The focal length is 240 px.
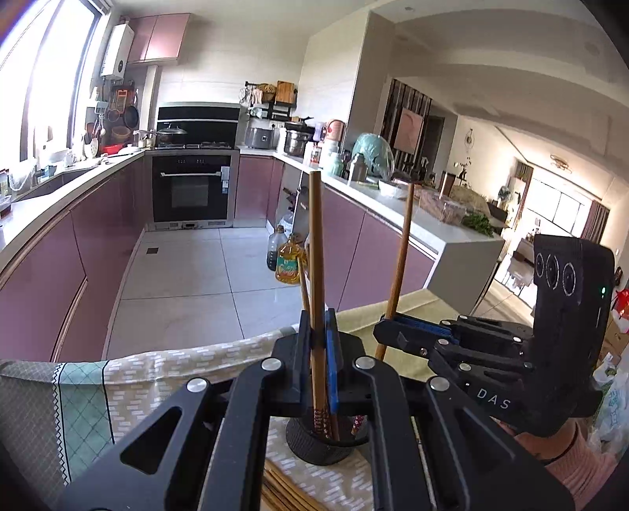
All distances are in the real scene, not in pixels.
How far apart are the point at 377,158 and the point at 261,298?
1.222m

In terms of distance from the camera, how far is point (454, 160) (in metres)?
3.865

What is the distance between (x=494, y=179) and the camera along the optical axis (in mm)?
4560

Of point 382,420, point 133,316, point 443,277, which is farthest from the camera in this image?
point 133,316

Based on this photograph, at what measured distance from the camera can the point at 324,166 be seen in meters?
1.567

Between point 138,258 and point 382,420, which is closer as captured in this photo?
point 382,420

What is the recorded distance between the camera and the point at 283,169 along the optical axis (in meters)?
2.007

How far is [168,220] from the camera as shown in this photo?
200.0cm

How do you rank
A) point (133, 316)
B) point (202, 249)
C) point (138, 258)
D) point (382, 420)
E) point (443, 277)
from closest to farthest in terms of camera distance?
point (382, 420) < point (443, 277) < point (133, 316) < point (138, 258) < point (202, 249)

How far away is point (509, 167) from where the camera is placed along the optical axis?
467.0 centimetres

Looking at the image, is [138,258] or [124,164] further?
[138,258]

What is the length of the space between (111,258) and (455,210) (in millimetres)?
1795

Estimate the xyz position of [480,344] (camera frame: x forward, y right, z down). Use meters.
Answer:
(0.140, 0.122, 0.067)

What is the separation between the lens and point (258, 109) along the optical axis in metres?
2.246

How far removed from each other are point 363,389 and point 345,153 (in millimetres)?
1792

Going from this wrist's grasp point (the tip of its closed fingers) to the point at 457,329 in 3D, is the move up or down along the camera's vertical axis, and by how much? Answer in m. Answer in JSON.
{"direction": "down", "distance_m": 0.023}

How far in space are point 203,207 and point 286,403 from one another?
93.01 inches

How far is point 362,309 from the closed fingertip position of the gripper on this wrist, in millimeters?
334

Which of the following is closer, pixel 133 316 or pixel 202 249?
pixel 133 316

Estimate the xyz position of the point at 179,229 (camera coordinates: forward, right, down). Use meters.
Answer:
(2.100, -1.339, -0.243)

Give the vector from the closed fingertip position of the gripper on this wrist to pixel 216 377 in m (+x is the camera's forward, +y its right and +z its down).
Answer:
(0.131, -0.126, 0.122)

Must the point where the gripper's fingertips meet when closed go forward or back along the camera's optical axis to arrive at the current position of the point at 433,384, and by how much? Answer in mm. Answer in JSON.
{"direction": "back", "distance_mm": 66}

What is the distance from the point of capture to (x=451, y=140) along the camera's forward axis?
3.741 metres

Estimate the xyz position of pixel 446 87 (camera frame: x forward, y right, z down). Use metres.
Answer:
(2.616, 1.975, -2.532)

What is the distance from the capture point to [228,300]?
1.436 meters

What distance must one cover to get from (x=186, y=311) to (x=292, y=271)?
0.772 metres

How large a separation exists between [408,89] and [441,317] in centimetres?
384.3
